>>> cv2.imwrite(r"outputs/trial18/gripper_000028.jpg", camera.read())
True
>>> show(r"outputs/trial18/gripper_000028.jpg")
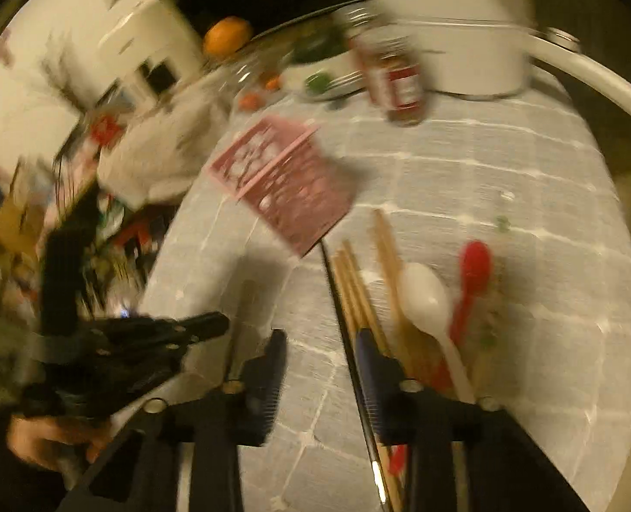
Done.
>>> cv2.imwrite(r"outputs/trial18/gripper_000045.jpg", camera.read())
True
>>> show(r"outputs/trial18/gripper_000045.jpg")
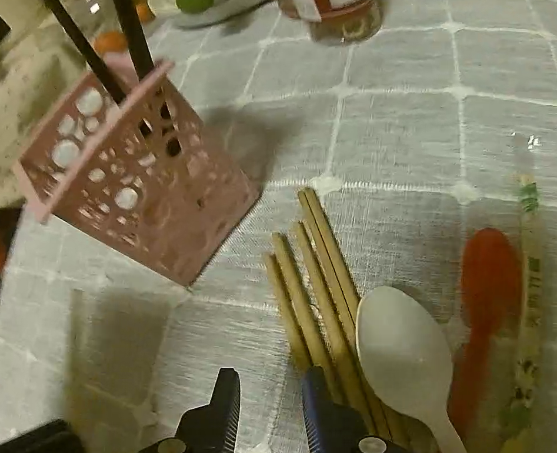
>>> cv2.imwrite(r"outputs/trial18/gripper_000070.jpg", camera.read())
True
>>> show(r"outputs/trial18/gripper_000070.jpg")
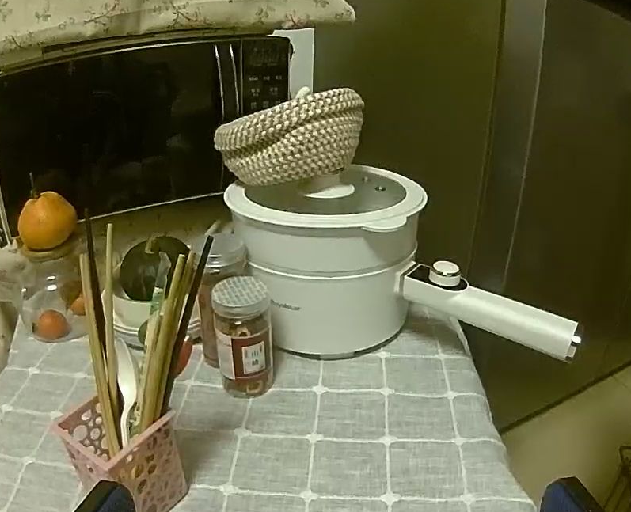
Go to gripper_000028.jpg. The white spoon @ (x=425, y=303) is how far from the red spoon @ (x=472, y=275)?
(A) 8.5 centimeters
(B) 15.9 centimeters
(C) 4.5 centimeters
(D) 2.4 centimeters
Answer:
C
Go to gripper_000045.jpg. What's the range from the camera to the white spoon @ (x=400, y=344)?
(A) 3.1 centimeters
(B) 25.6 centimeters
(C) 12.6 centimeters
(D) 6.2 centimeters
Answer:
C
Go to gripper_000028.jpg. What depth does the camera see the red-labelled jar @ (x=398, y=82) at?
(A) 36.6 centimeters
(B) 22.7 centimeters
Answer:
B
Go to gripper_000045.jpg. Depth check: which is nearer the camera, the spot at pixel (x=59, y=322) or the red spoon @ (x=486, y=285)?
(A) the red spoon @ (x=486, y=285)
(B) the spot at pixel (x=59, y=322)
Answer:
A
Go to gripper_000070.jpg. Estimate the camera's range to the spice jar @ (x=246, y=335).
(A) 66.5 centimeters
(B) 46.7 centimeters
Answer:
B
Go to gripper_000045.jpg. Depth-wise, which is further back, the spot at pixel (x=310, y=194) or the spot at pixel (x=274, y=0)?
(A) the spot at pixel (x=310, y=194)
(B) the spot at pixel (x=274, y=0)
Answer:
B
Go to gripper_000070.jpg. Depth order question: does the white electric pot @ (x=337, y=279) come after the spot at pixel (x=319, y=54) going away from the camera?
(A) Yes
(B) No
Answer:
B
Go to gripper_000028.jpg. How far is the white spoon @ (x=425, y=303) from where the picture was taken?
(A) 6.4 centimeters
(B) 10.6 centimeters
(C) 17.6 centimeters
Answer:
C
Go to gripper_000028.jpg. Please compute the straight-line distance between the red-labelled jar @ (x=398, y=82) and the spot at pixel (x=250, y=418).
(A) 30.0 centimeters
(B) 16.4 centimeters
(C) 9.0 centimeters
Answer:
A
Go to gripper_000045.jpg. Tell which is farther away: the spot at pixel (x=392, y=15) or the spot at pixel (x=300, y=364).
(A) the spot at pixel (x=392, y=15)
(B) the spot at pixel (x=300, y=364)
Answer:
A
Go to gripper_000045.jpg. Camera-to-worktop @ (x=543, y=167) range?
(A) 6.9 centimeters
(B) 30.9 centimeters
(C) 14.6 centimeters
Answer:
C
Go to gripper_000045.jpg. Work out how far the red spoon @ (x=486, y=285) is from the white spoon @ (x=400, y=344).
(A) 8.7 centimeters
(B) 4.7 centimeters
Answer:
B
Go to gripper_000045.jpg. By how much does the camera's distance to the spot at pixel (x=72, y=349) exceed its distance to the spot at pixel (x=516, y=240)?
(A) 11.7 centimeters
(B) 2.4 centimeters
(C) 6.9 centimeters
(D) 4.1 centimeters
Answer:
C
